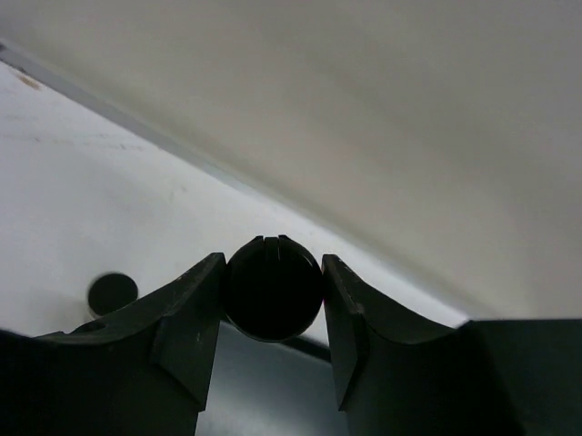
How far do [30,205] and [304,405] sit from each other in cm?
40.8

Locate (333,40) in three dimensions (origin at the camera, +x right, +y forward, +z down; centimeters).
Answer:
(5.1, 36.5, -18.9)

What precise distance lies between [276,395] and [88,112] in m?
0.46

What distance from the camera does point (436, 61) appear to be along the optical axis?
0.35 meters

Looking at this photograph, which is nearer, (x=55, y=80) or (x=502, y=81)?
(x=502, y=81)

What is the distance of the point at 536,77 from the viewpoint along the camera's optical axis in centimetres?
33.7

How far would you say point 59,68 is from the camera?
0.50 m

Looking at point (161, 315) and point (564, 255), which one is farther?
point (564, 255)

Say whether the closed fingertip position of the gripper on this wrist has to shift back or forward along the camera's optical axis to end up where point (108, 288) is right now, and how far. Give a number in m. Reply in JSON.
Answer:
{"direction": "forward", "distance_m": 0.158}

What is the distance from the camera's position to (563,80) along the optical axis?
1.093 ft

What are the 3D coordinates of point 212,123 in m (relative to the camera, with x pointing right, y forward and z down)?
(-0.102, 0.502, -0.142)

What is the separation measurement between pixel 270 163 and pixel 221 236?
0.13 metres

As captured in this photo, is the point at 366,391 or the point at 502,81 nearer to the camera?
the point at 366,391

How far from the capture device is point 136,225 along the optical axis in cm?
45.4

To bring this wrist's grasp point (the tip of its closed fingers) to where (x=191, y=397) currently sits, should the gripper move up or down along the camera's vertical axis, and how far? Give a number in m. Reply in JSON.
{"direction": "down", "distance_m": 0.032}

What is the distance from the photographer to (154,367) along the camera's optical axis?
0.235 ft

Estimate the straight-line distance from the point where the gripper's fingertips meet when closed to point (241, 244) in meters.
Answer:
0.37

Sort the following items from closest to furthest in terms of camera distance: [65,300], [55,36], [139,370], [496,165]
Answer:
[139,370] → [65,300] → [496,165] → [55,36]

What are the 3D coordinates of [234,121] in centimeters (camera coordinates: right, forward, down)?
(-6.9, 48.8, -14.0)

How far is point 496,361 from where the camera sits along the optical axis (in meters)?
0.03

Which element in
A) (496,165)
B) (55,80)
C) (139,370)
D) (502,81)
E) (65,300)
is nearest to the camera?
(139,370)

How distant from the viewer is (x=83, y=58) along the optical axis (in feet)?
1.56

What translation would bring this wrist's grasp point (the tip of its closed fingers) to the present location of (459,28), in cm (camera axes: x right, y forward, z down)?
(16.7, 17.5, -19.7)

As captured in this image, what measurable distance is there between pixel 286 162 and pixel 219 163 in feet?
0.37

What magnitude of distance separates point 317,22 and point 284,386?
0.42 meters

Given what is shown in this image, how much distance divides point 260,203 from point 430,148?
10.39 inches

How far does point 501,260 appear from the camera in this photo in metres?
0.55
